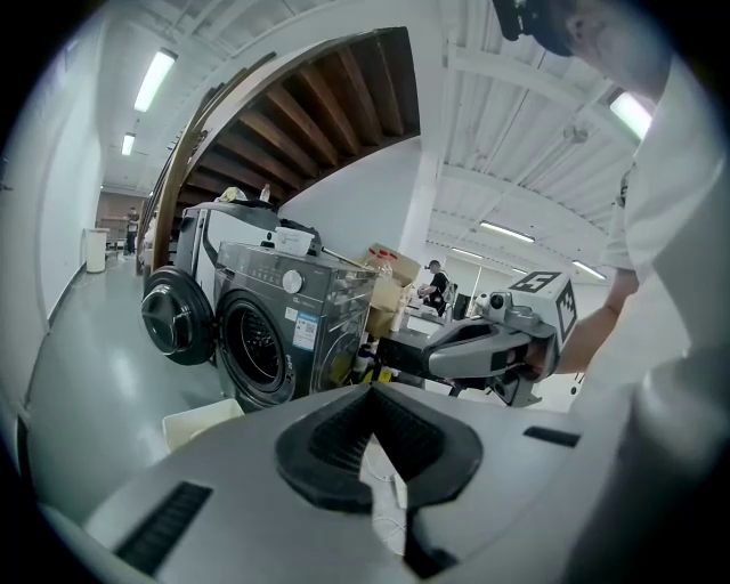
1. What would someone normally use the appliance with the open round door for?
It is normally used for washing clothes and other laundry.
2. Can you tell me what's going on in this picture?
A fisheye view from a gripper shows a front-loading washer with its door open near a wooden staircase, with a person in a white shirt close by on the right holding another gripper device.
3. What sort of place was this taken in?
An indoor workshop or lab-like space
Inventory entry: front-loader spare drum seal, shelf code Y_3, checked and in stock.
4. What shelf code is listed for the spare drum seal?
The shelf code listed for the spare drum seal is Y_3.
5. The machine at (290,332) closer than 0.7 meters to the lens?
Yes
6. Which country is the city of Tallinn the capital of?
Tallinn is the capital of Estonia.
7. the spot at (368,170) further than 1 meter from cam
Yes
